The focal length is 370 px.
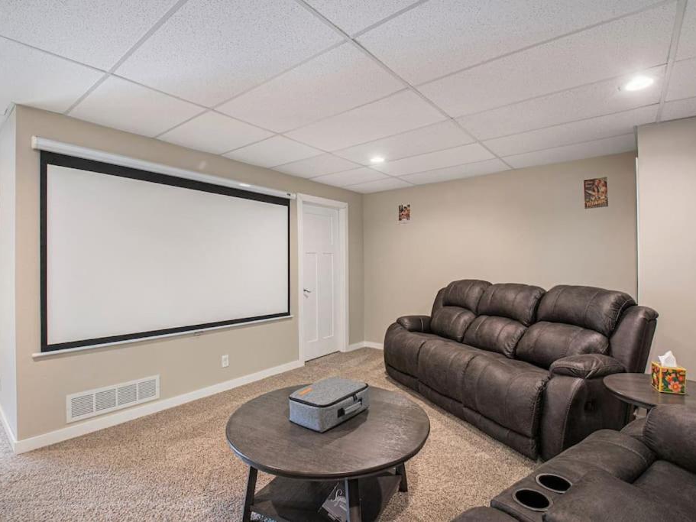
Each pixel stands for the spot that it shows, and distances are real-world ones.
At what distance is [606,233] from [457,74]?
105 inches

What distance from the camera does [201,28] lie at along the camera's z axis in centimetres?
165

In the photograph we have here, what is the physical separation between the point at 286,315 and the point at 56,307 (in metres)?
2.23

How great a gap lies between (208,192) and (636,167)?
3920 mm

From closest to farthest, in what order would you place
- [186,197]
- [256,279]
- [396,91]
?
1. [396,91]
2. [186,197]
3. [256,279]

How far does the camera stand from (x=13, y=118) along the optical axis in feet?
8.15

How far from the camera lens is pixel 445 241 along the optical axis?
4858mm

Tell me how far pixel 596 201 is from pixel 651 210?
0.97m

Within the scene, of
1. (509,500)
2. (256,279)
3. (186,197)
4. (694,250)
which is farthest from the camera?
(256,279)

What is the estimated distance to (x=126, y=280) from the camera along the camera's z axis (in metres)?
2.99

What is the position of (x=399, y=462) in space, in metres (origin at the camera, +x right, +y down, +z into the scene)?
(0.20, 0.80, 1.49)

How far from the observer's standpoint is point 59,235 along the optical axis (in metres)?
2.63

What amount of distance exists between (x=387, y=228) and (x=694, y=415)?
4103mm

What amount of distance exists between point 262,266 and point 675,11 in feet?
11.8

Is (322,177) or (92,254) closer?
(92,254)

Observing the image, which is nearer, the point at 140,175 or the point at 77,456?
the point at 77,456

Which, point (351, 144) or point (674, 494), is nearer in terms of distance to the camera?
point (674, 494)

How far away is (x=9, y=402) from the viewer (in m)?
2.65

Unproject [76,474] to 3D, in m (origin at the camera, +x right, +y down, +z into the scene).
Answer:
(-1.64, 1.29, 2.20)

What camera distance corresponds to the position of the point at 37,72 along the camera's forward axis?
2.02m

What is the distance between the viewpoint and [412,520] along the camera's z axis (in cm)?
183

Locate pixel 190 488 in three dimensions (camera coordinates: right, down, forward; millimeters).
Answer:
(-889, 1282, 2069)

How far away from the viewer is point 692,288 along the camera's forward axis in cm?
273
